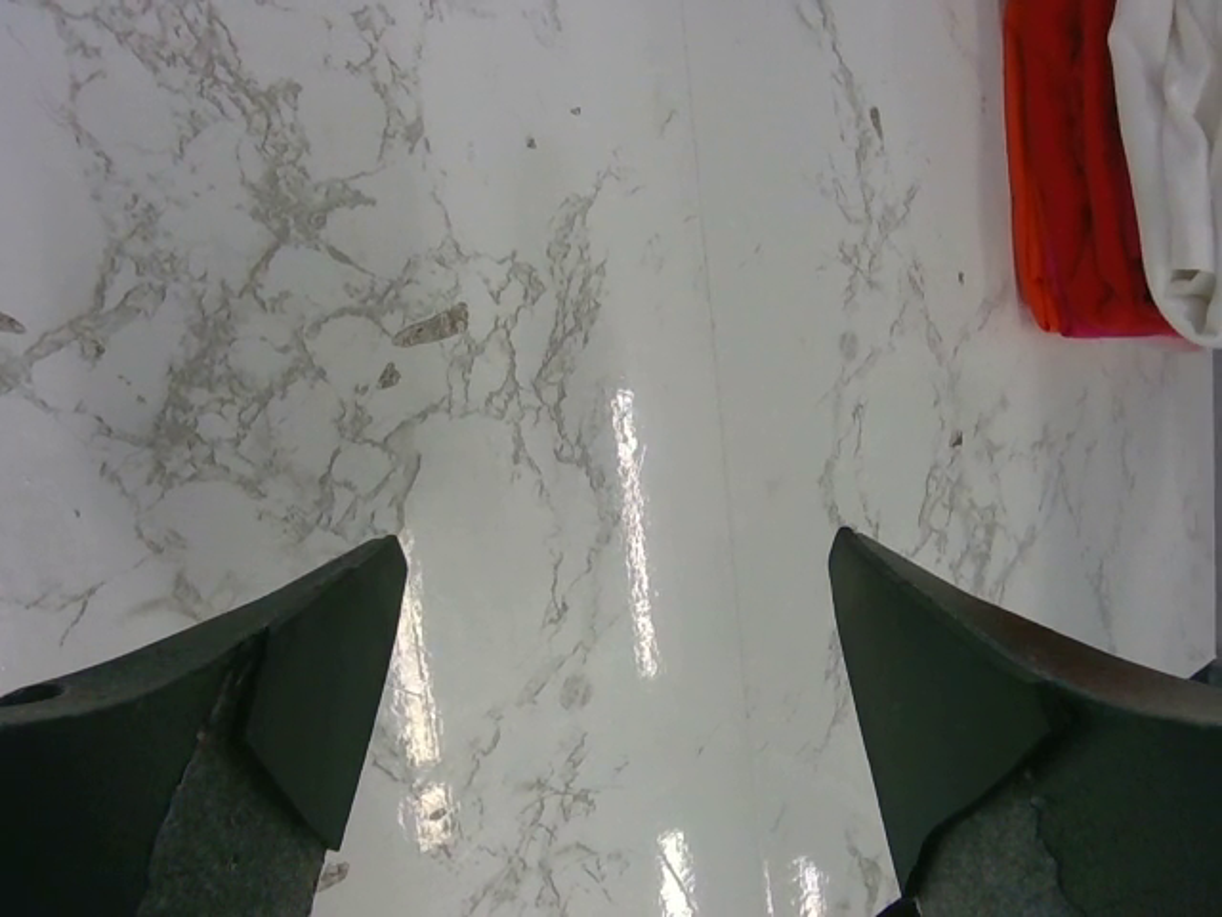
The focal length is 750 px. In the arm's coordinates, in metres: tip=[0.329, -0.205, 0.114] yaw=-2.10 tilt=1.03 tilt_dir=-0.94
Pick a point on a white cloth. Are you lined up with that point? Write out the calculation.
White cloth: at (1165, 42)
Going straight down, the gripper lands at: (436, 526)
Gap right in the picture ≈ 0.309 m
Gap up in the picture ≈ 0.212 m
Picture right, in the arm's axes = (cos(yaw), sin(yaw)) = (cos(-2.10), sin(-2.10)) = (-0.505, -0.863)
Picture up, in the arm's axes = (-sin(yaw), cos(yaw)) = (0.863, -0.505)
Move = gap right × picture right + gap up × picture up = 0.309 × (-0.505, -0.863) + 0.212 × (0.863, -0.505) = (0.027, -0.374) m
Goal = tip + move = (0.329, -0.205) + (0.027, -0.374) = (0.356, -0.579) m
Distance to move = √(0.027² + (-0.374)²) = 0.375 m
Lined up (within 0.02 m)? 0.375 ≥ 0.02, so no
